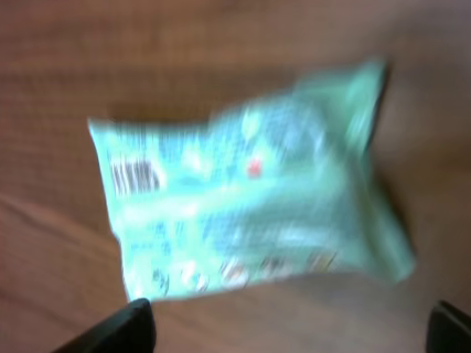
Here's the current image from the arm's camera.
Direction to move the gripper sideways, away from the barcode: right.
The sideways direction that takes the gripper away from the green packet is right.
